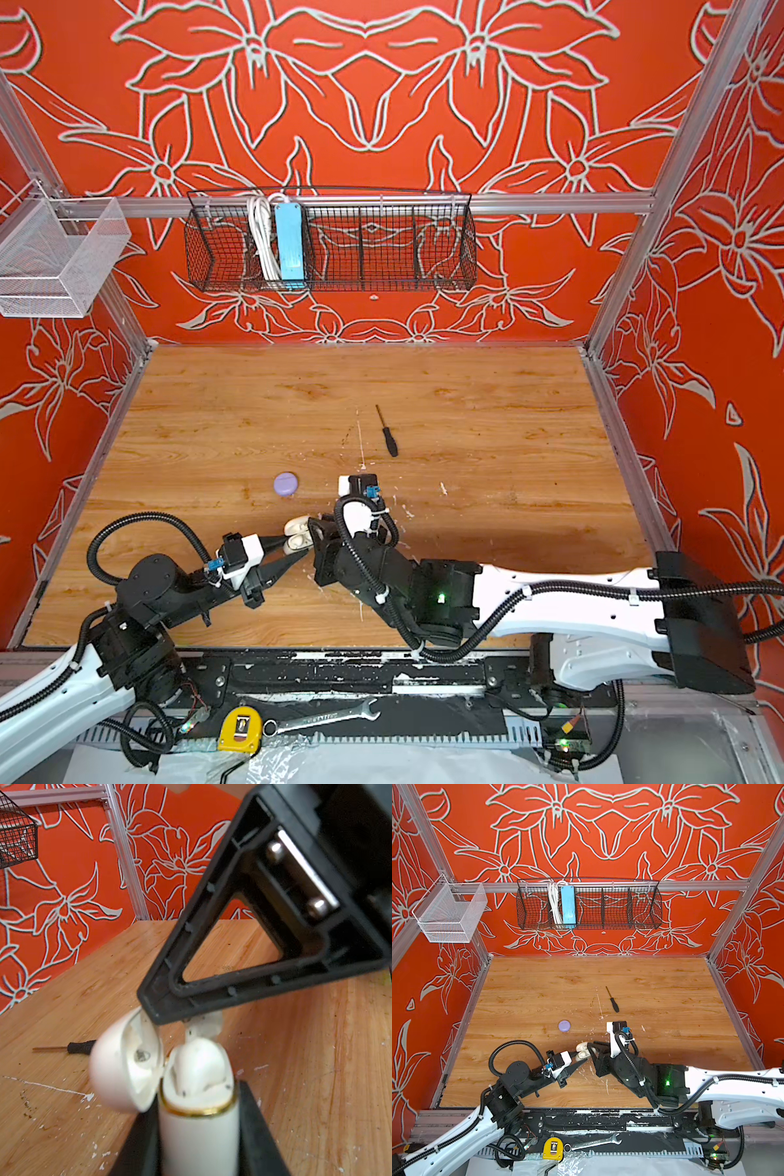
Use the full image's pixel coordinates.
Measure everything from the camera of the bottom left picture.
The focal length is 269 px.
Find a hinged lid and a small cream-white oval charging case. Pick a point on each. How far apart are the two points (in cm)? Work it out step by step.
Hinged lid: at (126, 1072), depth ≈ 6.8 cm
Small cream-white oval charging case: at (196, 1151), depth ≈ 6.3 cm
Offset across the image ≈ 2.3 cm
Depth offset = 6.8 - 6.3 = 0.5 cm
Distance = √(offset across the image² + depth offset²) = √(2.3² + 0.5²) = 2.4 cm
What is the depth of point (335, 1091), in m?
0.28
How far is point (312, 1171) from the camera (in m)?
0.23
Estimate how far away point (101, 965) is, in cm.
68.6
